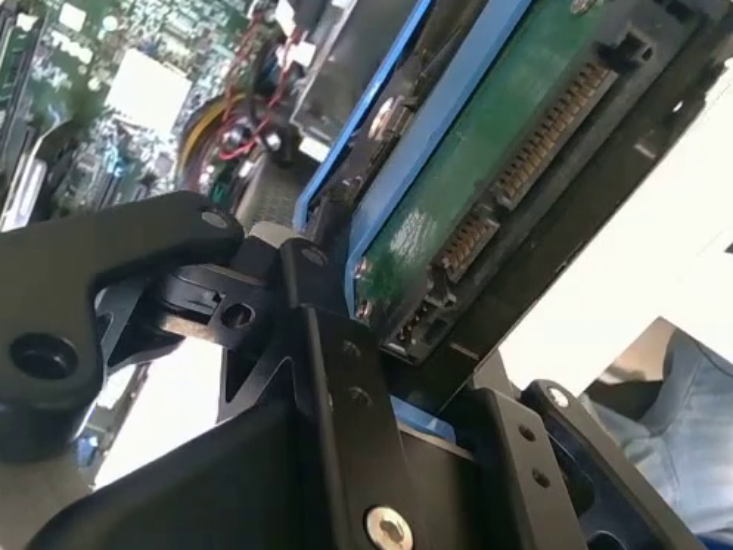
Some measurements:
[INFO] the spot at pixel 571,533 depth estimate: 0.084 meters
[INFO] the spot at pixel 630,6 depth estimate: 0.081 meters
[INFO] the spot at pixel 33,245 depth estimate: 0.080 meters
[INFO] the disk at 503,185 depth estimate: 0.095 meters
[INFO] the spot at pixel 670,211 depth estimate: 0.480 meters
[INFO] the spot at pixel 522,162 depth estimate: 0.093 meters
